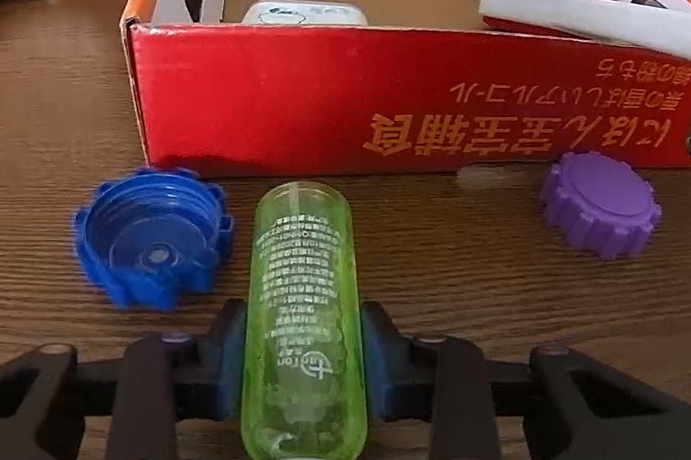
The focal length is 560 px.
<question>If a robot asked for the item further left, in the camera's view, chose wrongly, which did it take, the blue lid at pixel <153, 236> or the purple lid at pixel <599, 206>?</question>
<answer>the purple lid</answer>
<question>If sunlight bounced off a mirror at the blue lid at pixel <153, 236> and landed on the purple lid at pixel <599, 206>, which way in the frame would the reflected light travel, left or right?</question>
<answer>right</answer>
